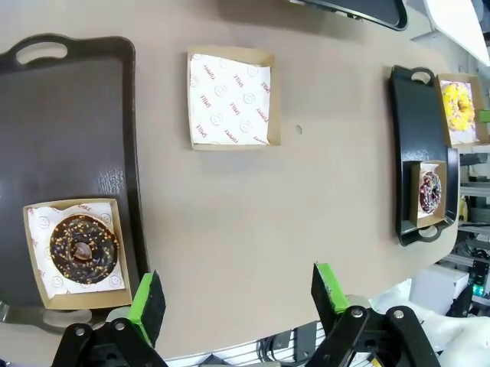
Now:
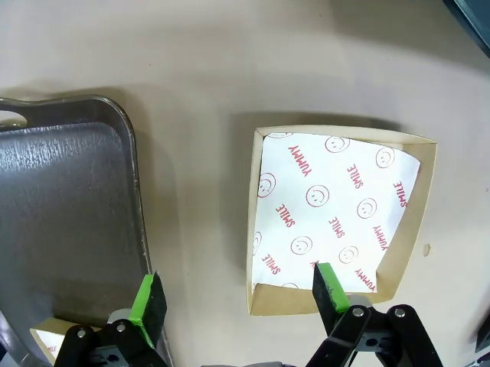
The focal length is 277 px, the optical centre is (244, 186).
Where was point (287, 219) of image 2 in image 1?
[206, 103]
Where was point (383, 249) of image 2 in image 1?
[266, 122]
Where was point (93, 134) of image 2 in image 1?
[106, 62]
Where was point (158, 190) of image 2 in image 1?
[138, 90]
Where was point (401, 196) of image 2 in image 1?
[266, 88]
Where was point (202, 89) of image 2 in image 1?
[162, 43]
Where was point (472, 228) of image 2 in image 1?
[329, 119]
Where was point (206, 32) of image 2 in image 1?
[164, 21]
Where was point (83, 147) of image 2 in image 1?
[99, 69]
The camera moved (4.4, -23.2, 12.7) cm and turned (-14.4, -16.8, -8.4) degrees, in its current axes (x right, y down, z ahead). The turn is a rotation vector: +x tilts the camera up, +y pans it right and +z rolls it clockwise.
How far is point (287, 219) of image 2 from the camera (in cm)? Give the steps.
Same point in image 1: (206, 103)
Lens distortion: small
Corrected for the turn = (206, 103) rotated by (14.4, 16.8, 8.4) degrees = (308, 18)
Disparity in y = 18 − 219 = -201 px
Pixels from centre = 18 − 186 = -168 px
Depth = (focal length × move down − pixels from centre × move ahead) ÷ disparity = (277 × (-23.2) − (-168) × 12.7) ÷ (-201) = (-6426.4 − (-2133.6)) ÷ (-201) = -4292.8 ÷ (-201) = 21.4 cm
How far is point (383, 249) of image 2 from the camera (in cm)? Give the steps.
Same point in image 1: (266, 122)
Lens distortion: too large to triangulate
Depth ≈ 21.8 cm
